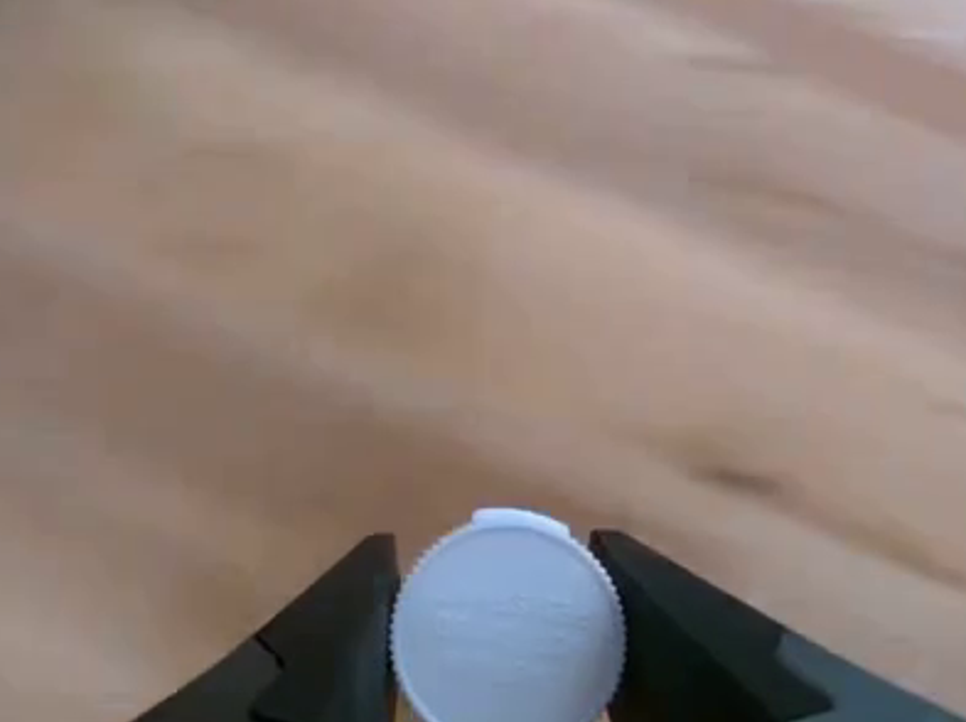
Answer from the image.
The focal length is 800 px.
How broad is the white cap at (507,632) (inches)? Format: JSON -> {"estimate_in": 1.0}
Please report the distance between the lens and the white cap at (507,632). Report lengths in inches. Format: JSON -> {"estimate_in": 3.4}
